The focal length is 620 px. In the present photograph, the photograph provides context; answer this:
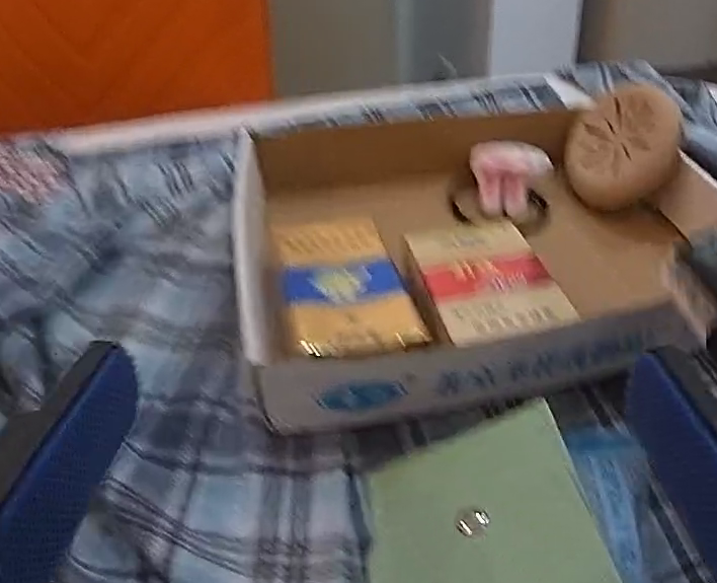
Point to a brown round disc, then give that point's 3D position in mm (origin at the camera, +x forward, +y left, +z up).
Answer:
(619, 150), at (333, -152, 78)

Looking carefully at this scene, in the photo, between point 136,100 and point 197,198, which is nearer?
point 197,198

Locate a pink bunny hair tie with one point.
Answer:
(506, 175)

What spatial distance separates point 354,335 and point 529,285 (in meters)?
0.078

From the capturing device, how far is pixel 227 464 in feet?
0.739

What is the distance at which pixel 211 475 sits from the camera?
222mm

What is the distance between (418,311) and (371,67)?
0.948m

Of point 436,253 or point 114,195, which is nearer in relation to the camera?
point 436,253

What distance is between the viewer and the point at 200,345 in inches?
10.77

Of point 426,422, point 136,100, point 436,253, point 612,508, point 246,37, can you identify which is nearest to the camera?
point 612,508

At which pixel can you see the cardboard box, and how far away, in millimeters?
(463, 381), 229 millimeters

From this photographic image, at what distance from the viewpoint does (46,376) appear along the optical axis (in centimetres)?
23.3

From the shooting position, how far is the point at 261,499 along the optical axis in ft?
0.701

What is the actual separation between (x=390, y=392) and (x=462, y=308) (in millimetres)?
50

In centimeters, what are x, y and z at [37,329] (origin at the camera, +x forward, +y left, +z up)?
(26.0, 14.6, -2.3)

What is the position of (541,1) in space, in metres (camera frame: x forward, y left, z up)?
(1.221, -0.406, 0.626)

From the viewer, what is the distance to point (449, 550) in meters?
0.178

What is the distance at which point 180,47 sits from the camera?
48.2 centimetres

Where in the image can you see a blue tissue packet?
[604, 490]

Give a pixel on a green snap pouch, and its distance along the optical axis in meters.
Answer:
(481, 540), 0.176 meters

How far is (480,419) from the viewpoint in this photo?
242 millimetres

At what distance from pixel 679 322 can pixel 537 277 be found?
0.066 meters
